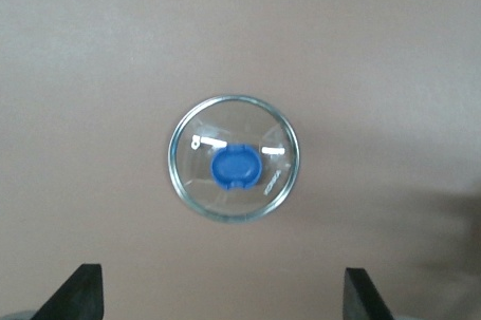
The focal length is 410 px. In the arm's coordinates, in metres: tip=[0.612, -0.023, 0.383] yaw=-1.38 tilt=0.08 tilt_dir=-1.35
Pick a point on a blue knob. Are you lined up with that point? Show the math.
Blue knob: pixel (236, 164)
Where the gripper would land: (220, 165)
Gap right in the image ≈ 0.019 m
Gap up in the image ≈ 0.001 m
Image right, in the arm's axes = (cos(yaw), sin(yaw)) = (cos(-1.38), sin(-1.38)) = (0.190, -0.982)
Image up, in the arm's axes = (-sin(yaw), cos(yaw)) = (0.982, 0.190)
Move = gap right × image right + gap up × image up = 0.019 × (0.190, -0.982) + 0.001 × (0.982, 0.190) = (0.005, -0.018) m
New position = tip + move = (0.612, -0.023) + (0.005, -0.018) = (0.617, -0.041) m
Distance to move = √(0.005² + (-0.018)²) = 0.019 m
Lined up (within 0.02 m)? 0.019 < 0.02, so yes
